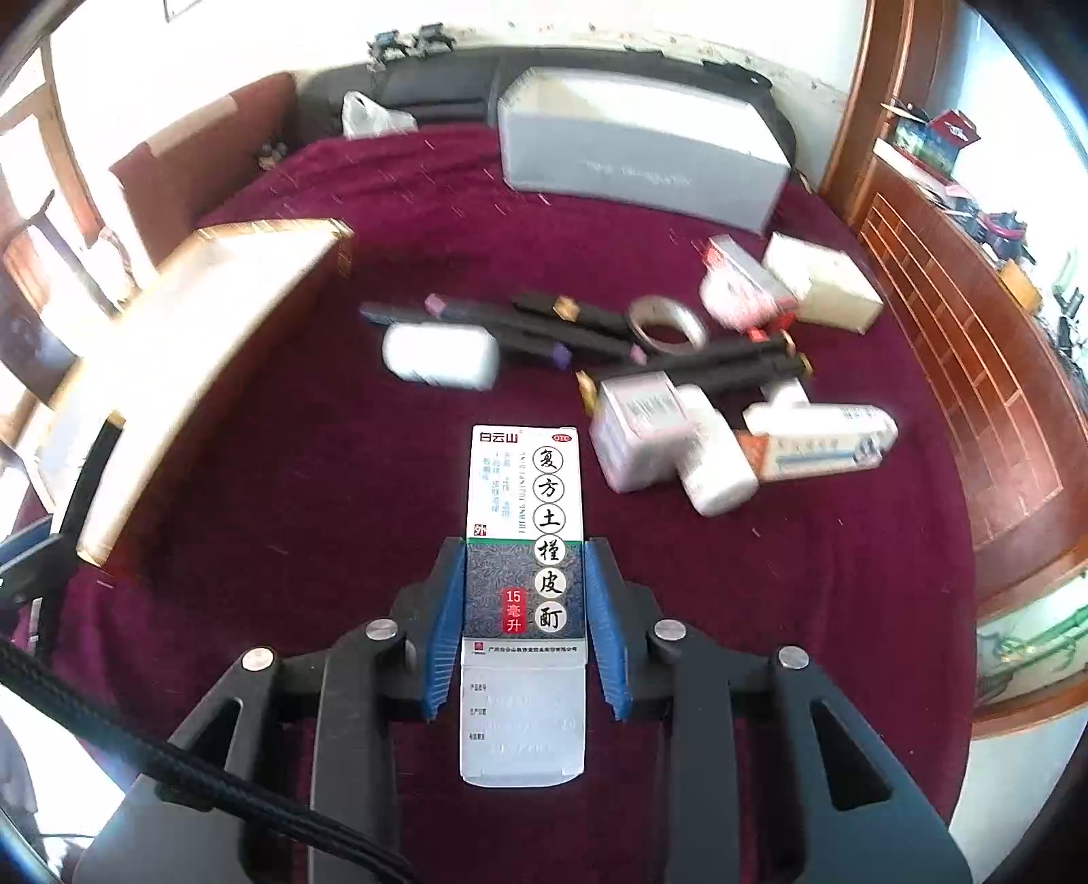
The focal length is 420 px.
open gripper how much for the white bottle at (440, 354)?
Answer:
1.4 in
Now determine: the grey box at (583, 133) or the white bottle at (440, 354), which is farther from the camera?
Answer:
the grey box
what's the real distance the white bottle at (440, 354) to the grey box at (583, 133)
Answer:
10.7 in
